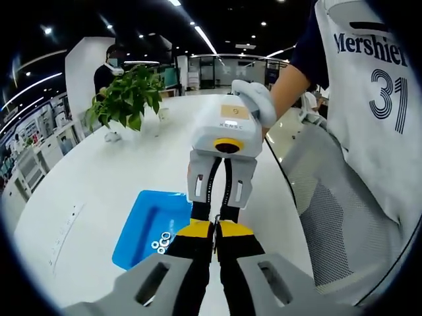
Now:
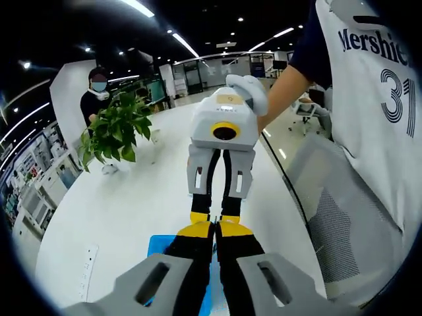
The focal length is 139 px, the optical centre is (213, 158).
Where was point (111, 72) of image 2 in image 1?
[128, 54]
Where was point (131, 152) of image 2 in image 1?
[138, 120]
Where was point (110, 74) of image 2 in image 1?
[127, 55]
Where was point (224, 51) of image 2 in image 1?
[242, 52]
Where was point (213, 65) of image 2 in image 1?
[229, 64]
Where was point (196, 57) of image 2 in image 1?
[214, 53]
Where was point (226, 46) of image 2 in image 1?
[245, 48]
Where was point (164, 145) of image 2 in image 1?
[170, 123]
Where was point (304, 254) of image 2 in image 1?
[295, 239]
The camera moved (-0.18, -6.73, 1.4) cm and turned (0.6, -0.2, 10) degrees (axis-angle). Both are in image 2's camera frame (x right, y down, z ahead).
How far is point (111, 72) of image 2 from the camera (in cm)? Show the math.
Match in image 1: (128, 54)
Lens distortion: too large to triangulate
Depth by eye ~ 344.1 cm
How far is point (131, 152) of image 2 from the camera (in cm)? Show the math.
Match in image 1: (138, 120)
Lens distortion: too large to triangulate
Depth by eye ~ 47.8 cm
